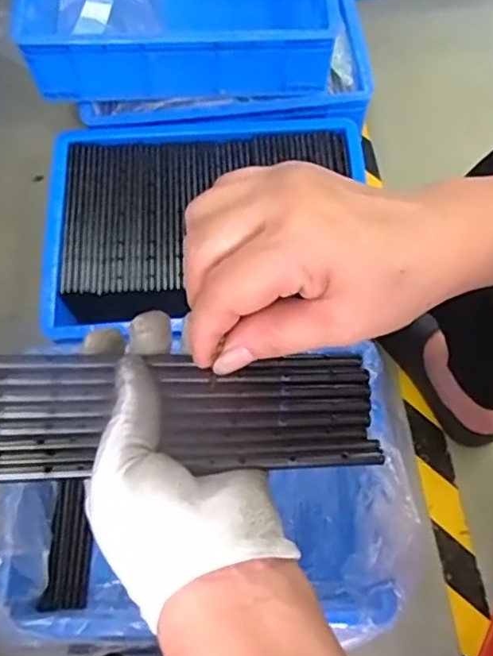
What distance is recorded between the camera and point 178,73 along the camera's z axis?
2.887 feet

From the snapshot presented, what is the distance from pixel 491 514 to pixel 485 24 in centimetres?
78.7

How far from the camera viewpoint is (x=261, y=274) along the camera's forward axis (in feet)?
0.820

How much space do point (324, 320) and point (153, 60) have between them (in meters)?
0.707

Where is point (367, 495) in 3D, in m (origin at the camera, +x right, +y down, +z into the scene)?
(0.126, 0.175, 0.650)

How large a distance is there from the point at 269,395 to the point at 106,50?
666 millimetres

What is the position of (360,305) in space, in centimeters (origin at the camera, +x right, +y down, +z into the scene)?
(4.6, -0.9, 25.4)

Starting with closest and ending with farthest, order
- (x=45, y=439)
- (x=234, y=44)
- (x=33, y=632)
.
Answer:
1. (x=45, y=439)
2. (x=33, y=632)
3. (x=234, y=44)

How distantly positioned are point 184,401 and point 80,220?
0.579m

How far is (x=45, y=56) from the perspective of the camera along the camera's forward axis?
0.833 metres

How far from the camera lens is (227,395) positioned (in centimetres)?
32.3

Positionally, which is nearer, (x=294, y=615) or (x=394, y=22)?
(x=294, y=615)

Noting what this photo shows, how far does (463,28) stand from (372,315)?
0.977 metres

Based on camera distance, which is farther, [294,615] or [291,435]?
[291,435]

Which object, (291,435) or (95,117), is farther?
(95,117)

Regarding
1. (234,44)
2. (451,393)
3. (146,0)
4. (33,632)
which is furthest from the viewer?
(146,0)

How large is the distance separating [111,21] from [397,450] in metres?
0.760

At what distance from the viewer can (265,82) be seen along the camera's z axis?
88.4 cm

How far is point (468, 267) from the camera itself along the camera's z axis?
26.5cm

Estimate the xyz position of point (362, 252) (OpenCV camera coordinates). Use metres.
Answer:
(0.046, -0.029, 0.247)

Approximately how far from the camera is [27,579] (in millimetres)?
666

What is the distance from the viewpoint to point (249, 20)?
0.962 m

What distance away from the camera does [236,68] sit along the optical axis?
87.6 centimetres
